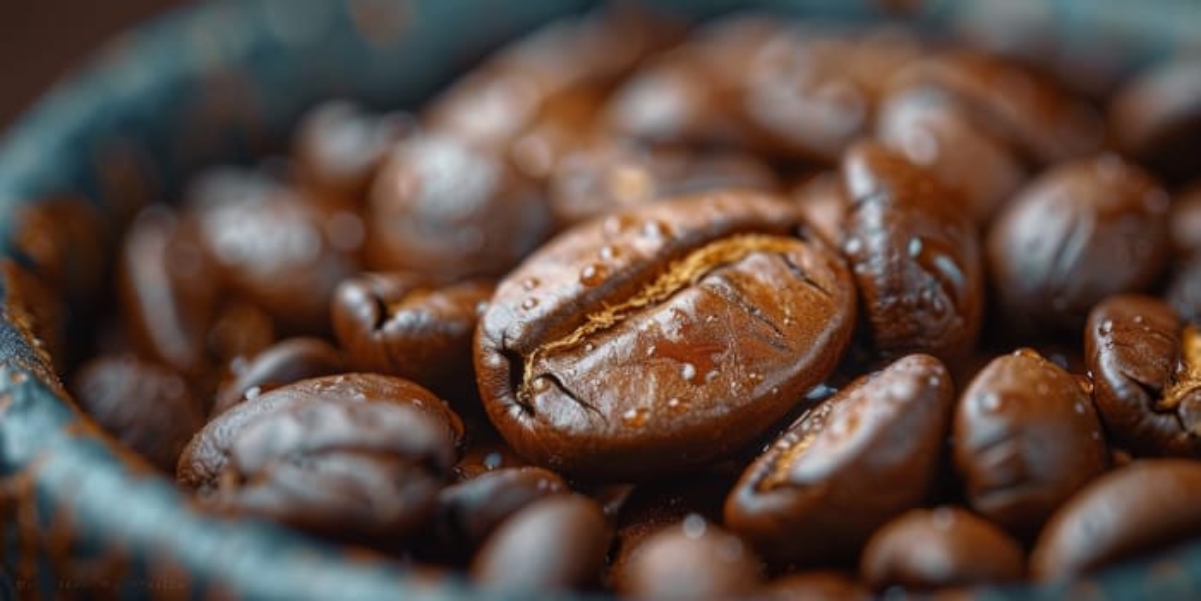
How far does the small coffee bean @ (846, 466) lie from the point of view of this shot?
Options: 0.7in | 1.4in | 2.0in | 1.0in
2.0in

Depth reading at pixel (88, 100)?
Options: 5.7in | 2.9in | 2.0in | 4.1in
2.9in

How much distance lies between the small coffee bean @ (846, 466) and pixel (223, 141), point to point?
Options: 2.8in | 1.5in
1.5in

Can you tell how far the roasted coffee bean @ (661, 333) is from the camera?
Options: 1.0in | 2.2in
2.2in

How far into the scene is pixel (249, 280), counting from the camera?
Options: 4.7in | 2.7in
2.7in

